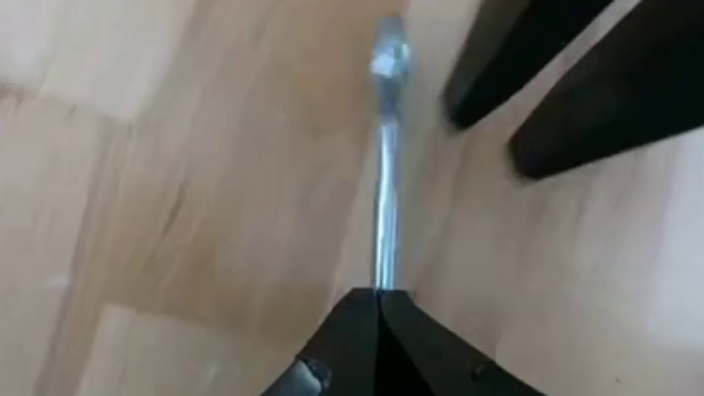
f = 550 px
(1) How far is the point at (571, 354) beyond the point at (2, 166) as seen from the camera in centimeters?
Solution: roughly 4.0 cm
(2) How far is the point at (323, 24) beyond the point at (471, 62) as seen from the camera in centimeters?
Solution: roughly 2.1 cm
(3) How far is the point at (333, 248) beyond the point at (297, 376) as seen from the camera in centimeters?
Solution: roughly 5.2 cm
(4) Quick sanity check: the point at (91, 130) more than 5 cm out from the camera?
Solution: yes
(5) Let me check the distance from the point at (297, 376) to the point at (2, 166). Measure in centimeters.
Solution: roughly 7.1 cm
